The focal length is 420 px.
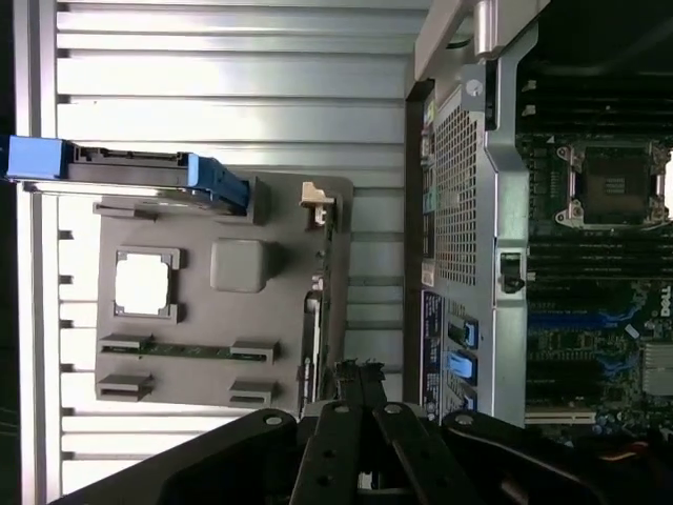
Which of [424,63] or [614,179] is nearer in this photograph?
[424,63]

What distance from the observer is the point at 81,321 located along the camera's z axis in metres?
0.371

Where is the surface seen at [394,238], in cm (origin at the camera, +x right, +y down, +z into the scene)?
(5.3, -1.7, 37.1)

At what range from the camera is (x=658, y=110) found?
1.145 ft

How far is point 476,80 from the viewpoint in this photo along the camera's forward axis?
215mm

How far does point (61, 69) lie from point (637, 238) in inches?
20.73

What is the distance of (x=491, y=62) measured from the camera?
0.708 ft

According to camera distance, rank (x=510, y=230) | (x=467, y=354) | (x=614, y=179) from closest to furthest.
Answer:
(x=510, y=230) → (x=467, y=354) → (x=614, y=179)

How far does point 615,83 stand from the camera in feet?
1.143

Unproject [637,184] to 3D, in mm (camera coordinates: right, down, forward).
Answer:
(259, -63, 351)

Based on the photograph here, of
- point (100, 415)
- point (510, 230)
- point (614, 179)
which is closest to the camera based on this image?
point (510, 230)

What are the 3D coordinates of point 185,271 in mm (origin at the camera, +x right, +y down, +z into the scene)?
(-132, 13, 363)

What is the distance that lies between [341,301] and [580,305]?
0.207 meters

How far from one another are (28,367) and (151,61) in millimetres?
296

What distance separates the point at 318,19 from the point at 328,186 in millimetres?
149

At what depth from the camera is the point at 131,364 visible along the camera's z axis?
361 mm

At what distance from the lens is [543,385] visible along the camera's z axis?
1.169 feet

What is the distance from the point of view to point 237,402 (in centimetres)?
34.3

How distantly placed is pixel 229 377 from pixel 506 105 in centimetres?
30.1

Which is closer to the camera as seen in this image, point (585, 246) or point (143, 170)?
point (143, 170)

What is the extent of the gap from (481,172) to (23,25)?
1.364 ft

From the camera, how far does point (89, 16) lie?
364 millimetres

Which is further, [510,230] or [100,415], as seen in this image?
[100,415]
